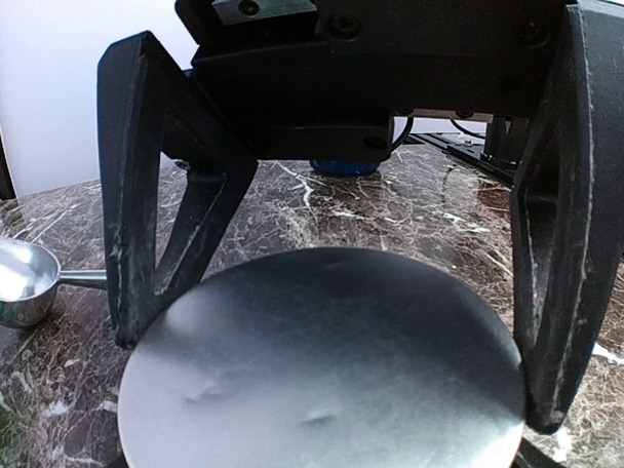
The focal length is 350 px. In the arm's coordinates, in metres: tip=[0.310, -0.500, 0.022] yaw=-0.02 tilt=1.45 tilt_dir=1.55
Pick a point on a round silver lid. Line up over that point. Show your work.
Round silver lid: at (336, 369)
Going straight down, the gripper lands at: (328, 434)
Error right in the picture ≈ 0.001 m
Error up in the picture ≈ -0.012 m, ignoring height (the point only appears above the landing spot because of the viewpoint)
Picture right, in the arm's axes = (cos(yaw), sin(yaw)) = (cos(-0.02), sin(-0.02)) = (1.000, -0.020)
Picture up, in the arm's axes = (-sin(yaw), cos(yaw)) = (0.020, 1.000)
Move = error right × picture right + error up × picture up = 0.001 × (1.000, -0.020) + (-0.012) × (0.020, 1.000) = (0.001, -0.012) m
Goal = tip + move = (0.310, -0.500) + (0.001, -0.012) = (0.311, -0.512) m
Length of the move = √(0.001² + (-0.012)²) = 0.012 m
Lined up already (within 0.02 m)? 0.012 < 0.02, so yes
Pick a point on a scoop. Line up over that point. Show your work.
Scoop: at (31, 271)
Going straight down, the gripper lands at: (328, 434)
Error right in the picture ≈ -0.188 m
Error up in the picture ≈ 0.088 m
Picture right, in the arm's axes = (cos(yaw), sin(yaw)) = (cos(-0.02), sin(-0.02)) = (1.000, -0.020)
Picture up, in the arm's axes = (-sin(yaw), cos(yaw)) = (0.020, 1.000)
Move = error right × picture right + error up × picture up = -0.188 × (1.000, -0.020) + 0.088 × (0.020, 1.000) = (-0.186, 0.092) m
Goal = tip + move = (0.310, -0.500) + (-0.186, 0.092) = (0.124, -0.408) m
Length of the move = √((-0.186)² + 0.092²) = 0.208 m
Lined up already (within 0.02 m)? 0.208 ≥ 0.02, so no
